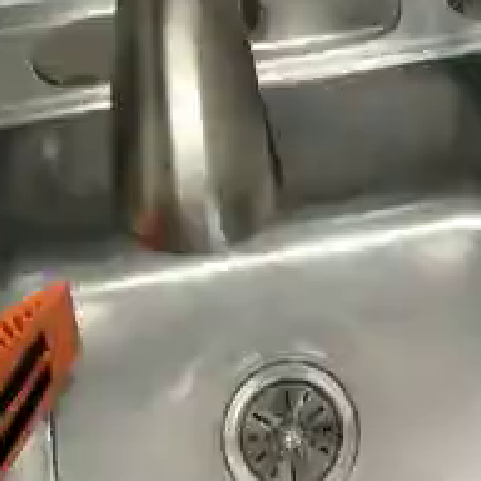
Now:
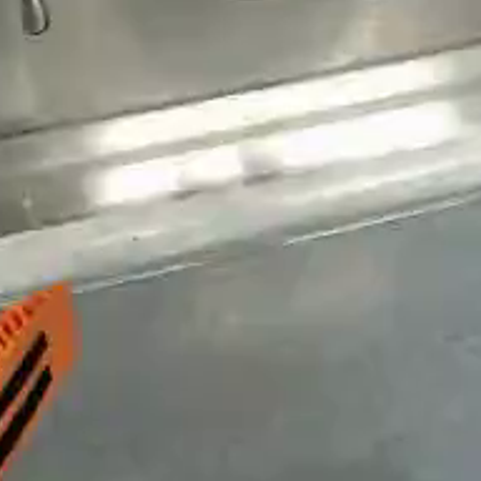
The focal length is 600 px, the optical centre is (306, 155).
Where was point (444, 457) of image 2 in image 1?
out of view
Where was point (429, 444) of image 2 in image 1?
out of view
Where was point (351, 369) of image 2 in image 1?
out of view
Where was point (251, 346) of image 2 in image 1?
out of view
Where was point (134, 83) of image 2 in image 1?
out of view
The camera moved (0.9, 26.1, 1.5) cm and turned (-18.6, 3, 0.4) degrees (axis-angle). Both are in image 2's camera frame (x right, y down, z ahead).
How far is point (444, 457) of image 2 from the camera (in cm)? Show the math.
Same point in image 1: out of view, so can't triangulate
Estimated depth ≈ 110.8 cm
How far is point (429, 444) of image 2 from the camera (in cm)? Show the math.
Same point in image 1: out of view, so can't triangulate
Estimated depth ≈ 111.0 cm
